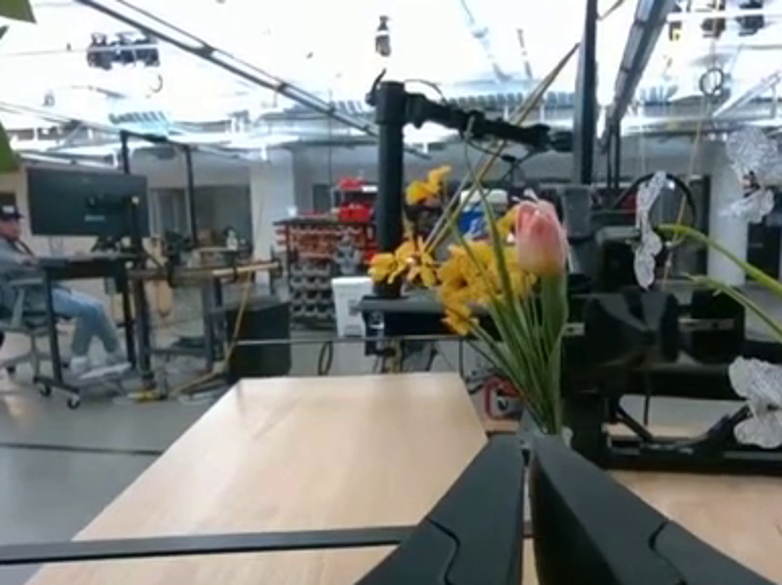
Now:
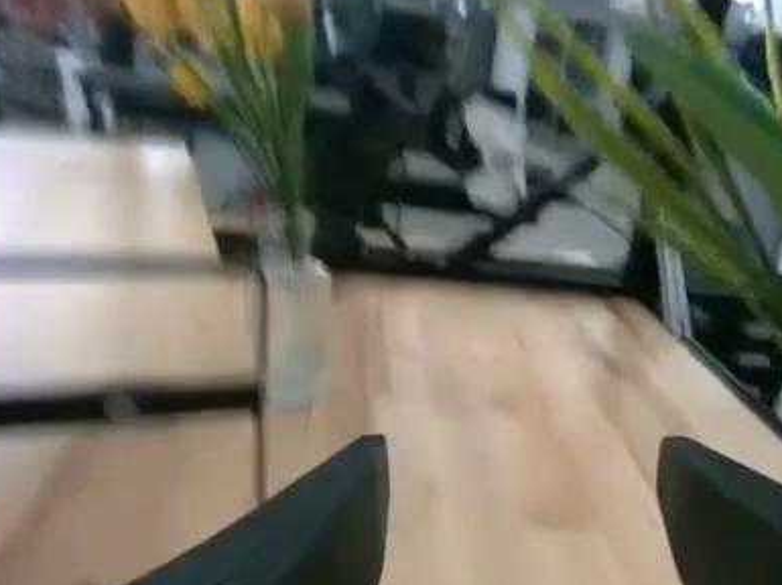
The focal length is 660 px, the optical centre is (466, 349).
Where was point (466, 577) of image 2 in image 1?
out of view
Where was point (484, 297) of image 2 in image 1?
[737, 487]
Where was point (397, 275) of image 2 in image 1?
[647, 472]
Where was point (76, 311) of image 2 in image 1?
hidden
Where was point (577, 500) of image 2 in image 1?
out of view
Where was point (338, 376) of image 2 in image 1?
hidden
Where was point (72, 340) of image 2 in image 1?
hidden
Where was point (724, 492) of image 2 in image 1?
on the gripper
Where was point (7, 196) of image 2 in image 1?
[343, 441]
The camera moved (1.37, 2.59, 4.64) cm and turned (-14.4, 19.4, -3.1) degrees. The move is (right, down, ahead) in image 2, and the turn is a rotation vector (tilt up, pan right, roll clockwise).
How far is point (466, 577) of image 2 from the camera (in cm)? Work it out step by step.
In image 1: out of view, so can't triangulate
Depth by eye ≈ 32.8 cm
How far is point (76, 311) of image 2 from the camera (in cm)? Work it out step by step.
In image 1: hidden, so can't triangulate
Depth by eye ≈ 20.4 cm
